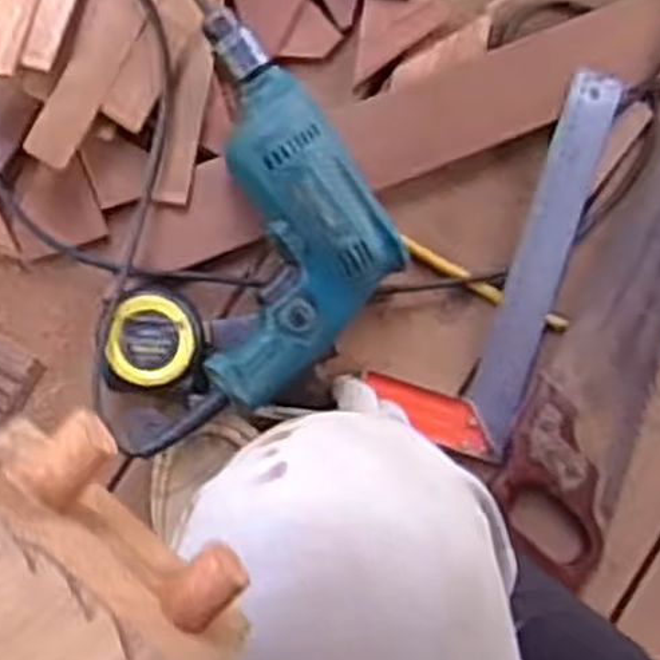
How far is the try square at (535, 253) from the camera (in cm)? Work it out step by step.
Endpoints: (622, 83), (392, 406)
True span ≈ 30.0 cm
Apparent span = √((622 − 392)² + (406 − 83)²) = 397 px
Focal length ≈ 1040 px
Distance from the camera = focal length × true span ÷ apparent span = 1040 × 30.0 ÷ 397 = 78.6 cm
